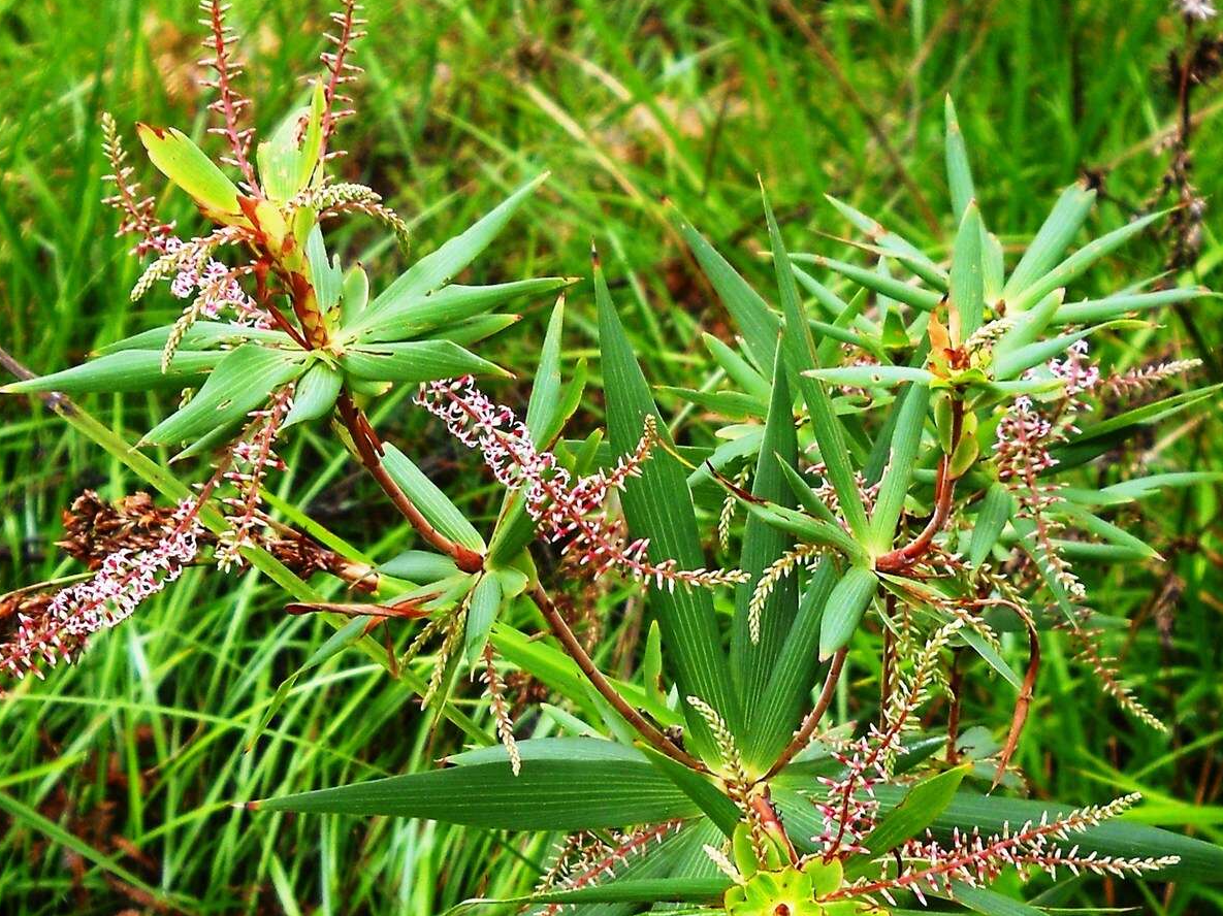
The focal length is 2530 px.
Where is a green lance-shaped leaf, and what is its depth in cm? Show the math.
Location: (661, 520)
Opposite edges: (597, 274), (728, 723)
Size in pixels = √((728 − 597)² + (723 − 274)²) = 468 px
Real size ≈ 9.6 cm
Depth = focal length × real size ÷ size in pixels = 2530 × 9.6 ÷ 468 = 51.9 cm
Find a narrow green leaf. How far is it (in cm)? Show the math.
Location: (506, 796)
Opposite edges: (265, 800), (687, 796)
Size in pixels = √((687 − 265)² + (800 − 796)²) = 422 px
Real size ≈ 8.2 cm
Depth = focal length × real size ÷ size in pixels = 2530 × 8.2 ÷ 422 = 49.2 cm
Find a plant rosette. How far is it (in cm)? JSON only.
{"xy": [785, 915], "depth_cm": 46.9}
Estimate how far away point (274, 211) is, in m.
0.46
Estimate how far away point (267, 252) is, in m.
0.46
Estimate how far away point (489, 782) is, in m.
0.48
